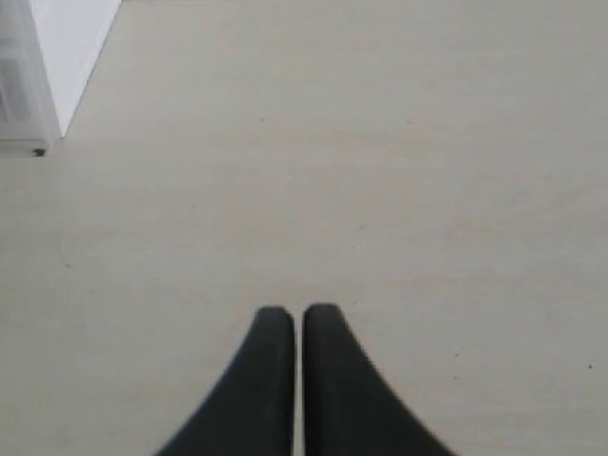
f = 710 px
From this vantage point, how far off is the point at (x=46, y=409), in centimetres?
Answer: It's about 31.9 centimetres away.
Determine whether the point at (x=59, y=10) is located at a distance greater than 100 centimetres from the camera. True or false?
Answer: False.
Need depth of the point at (x=458, y=352) from the camera. Measure in centimetres.
Answer: Maybe 33.8 centimetres.
From the camera's point of view, how much farther is the point at (x=267, y=126) than the point at (x=465, y=411), in centimetres?
Answer: Around 17.9 centimetres deeper.
Is the gap between the camera and the point at (x=484, y=430) smaller than 70 centimetres? True or false?
Answer: True.
